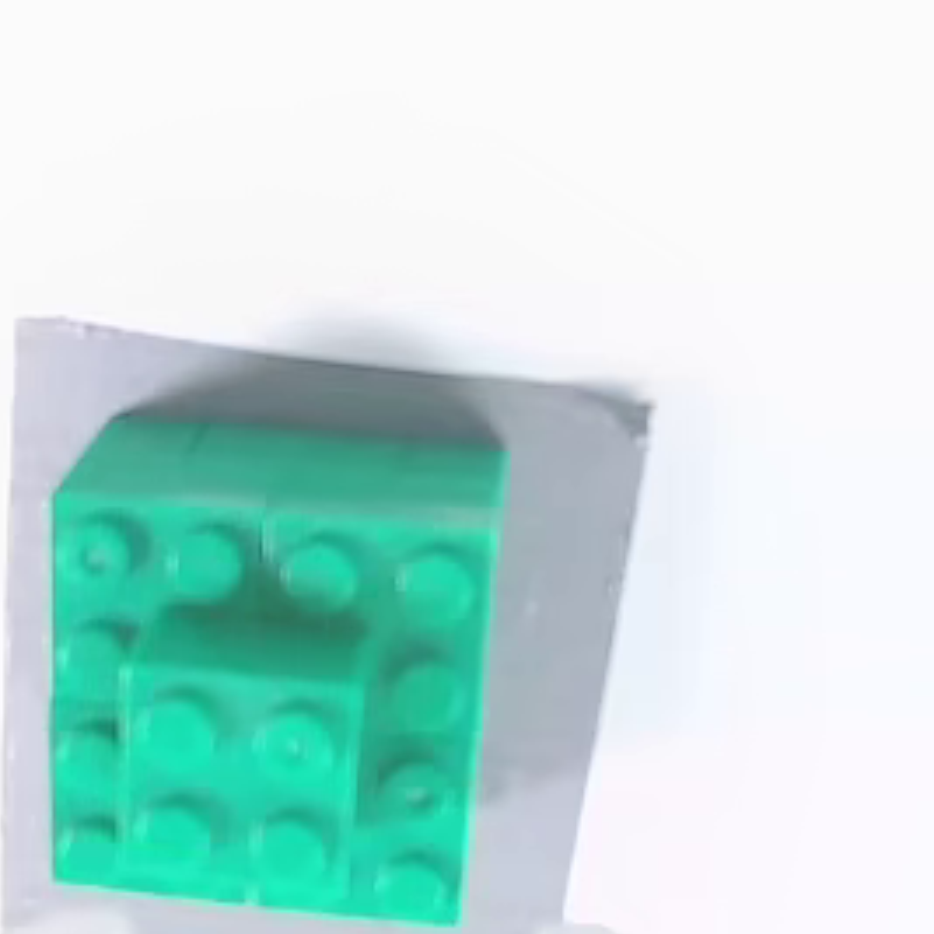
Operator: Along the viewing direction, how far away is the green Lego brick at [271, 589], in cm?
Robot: I'd say 13.6 cm.
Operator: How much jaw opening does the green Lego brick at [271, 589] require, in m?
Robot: About 0.031 m.
